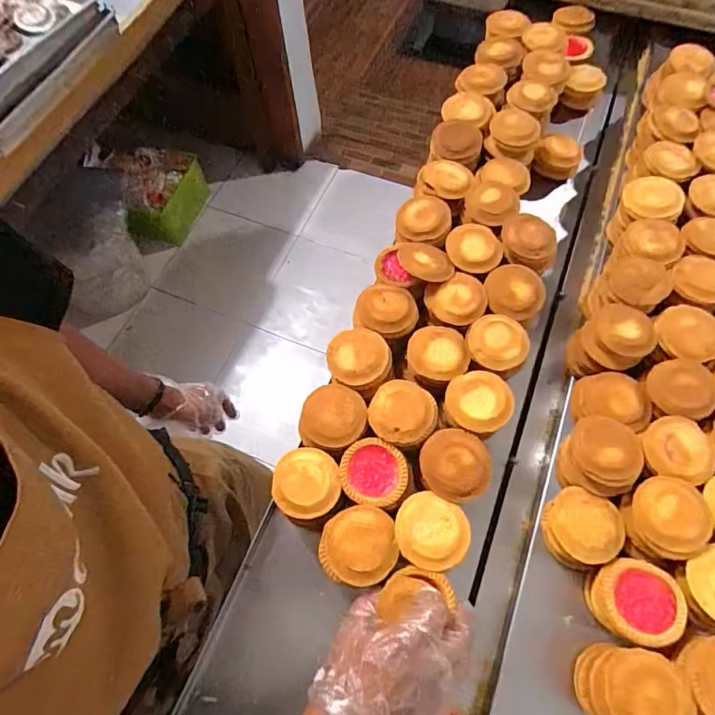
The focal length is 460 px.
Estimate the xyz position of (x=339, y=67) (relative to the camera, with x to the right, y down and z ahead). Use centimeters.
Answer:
(-8.4, -137.7, 216.1)

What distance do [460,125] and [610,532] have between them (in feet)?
1.79

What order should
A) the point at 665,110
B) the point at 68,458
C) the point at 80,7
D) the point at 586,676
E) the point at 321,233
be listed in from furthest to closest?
1. the point at 321,233
2. the point at 80,7
3. the point at 665,110
4. the point at 586,676
5. the point at 68,458

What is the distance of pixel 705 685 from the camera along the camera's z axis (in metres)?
0.40

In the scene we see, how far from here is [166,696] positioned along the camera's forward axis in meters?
0.44

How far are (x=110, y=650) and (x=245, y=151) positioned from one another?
174.4 centimetres

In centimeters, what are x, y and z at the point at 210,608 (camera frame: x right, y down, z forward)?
(-14.9, 25.5, 46.3)

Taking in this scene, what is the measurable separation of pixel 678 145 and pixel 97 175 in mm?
1475

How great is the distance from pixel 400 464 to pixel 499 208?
359 mm

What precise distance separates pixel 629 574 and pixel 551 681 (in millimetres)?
174

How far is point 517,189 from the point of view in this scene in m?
0.62

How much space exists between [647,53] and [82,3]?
107.6 cm

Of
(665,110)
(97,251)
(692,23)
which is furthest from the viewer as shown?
(97,251)

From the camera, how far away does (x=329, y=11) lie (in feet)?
6.51

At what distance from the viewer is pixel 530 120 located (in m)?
0.64

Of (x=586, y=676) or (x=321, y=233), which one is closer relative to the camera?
(x=586, y=676)

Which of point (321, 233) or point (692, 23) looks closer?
point (692, 23)

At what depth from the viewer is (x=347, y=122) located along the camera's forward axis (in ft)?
7.37

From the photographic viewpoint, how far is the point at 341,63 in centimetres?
213.8

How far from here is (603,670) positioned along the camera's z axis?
0.41 m

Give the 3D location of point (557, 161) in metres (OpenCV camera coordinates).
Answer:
(0.297, -0.292, 0.679)

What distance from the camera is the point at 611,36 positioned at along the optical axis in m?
0.83
